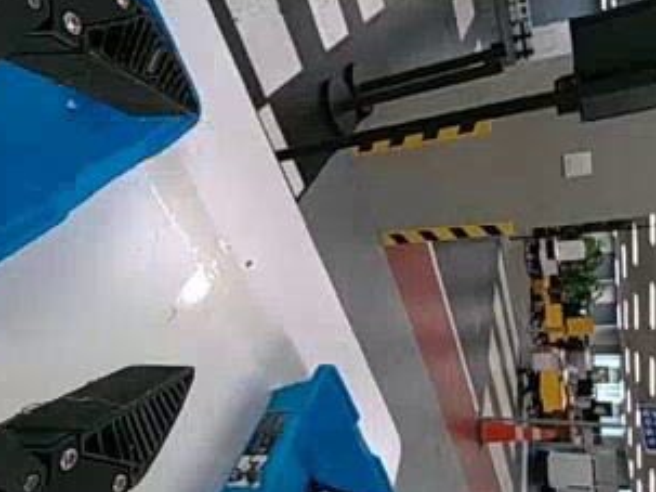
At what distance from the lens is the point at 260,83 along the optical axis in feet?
6.43

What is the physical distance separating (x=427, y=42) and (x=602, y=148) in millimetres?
2838

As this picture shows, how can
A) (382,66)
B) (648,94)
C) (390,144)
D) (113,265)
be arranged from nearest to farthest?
(113,265) → (648,94) → (390,144) → (382,66)

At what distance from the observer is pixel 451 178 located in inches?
99.03

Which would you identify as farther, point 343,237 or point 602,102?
point 343,237

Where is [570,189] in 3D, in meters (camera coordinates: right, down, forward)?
(1.239, -0.288, 2.296)

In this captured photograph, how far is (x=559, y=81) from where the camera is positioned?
1.41 m

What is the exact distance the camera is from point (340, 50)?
2707 millimetres

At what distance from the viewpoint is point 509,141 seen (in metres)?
2.29

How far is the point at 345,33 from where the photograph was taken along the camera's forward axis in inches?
107.89

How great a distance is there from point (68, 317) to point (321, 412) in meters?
0.33

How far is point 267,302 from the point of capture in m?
0.59

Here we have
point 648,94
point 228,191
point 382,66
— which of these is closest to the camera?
point 228,191

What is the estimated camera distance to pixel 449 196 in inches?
101.25

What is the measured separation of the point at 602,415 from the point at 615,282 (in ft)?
8.77

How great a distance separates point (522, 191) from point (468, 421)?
298.8 cm

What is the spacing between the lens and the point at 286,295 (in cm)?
62.4

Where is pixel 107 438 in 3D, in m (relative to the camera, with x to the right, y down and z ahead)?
(-0.066, 0.058, 0.146)

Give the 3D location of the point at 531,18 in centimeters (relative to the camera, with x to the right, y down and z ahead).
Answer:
(488.6, -546.7, 1077.5)

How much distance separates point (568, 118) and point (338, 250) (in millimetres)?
1289

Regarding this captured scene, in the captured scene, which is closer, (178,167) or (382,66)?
(178,167)

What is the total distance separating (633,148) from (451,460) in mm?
2978

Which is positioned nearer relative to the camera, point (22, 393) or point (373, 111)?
point (22, 393)
